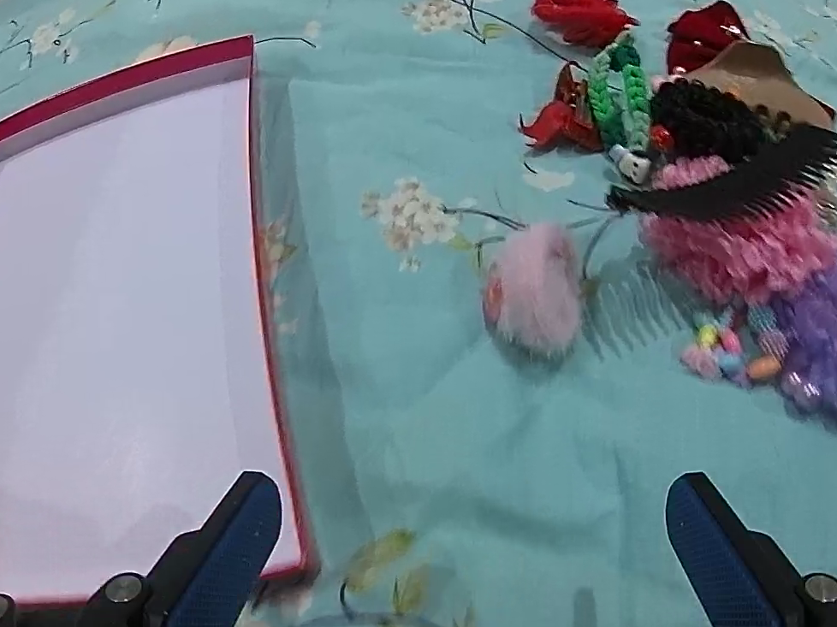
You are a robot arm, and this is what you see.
Teleop here, how wide is the pink pom-pom so I can set the jaws in centimeters? Number only.
4.1
Can you tell how far the pink pom-pom is from the camera in centimeters? Number only.
19.6
How much is the distance from the red-rimmed white box at (x=96, y=320) to the black comb at (x=738, y=183) in centimeters? Number only.
29.3
